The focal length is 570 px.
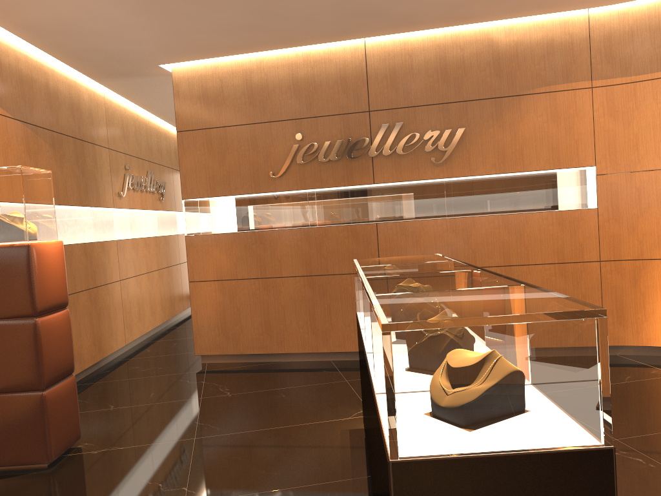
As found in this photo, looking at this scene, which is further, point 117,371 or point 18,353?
point 117,371

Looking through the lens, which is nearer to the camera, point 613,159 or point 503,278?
point 503,278

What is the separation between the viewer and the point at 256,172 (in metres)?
6.16

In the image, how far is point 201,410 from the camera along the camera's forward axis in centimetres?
479

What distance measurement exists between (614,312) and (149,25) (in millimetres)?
5061

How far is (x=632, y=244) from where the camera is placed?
545 centimetres

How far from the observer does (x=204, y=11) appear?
4768mm

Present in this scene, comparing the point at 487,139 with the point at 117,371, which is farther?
the point at 117,371

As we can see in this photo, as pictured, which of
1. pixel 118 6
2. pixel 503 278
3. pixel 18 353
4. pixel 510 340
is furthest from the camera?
pixel 118 6

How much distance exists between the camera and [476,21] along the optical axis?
549 cm

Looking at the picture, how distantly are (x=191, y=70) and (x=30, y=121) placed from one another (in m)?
1.74

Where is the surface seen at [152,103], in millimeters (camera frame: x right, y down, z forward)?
(-2490, -2020, 8015)

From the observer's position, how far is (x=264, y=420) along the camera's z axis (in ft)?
14.5

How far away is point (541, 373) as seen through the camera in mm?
1530

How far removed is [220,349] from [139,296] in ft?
7.00

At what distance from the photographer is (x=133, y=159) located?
26.5 ft

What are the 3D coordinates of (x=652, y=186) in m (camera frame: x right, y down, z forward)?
(3.01, -0.57, 5.35)

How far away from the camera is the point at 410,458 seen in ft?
5.07

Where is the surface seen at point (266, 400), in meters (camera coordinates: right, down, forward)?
(-0.55, 1.31, 4.93)

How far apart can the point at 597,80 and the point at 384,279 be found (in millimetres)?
4047

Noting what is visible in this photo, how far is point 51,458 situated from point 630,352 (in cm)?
510

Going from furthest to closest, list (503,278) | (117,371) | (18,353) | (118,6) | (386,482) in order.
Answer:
(117,371) > (118,6) > (18,353) > (503,278) > (386,482)

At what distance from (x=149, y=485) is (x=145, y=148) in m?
6.18
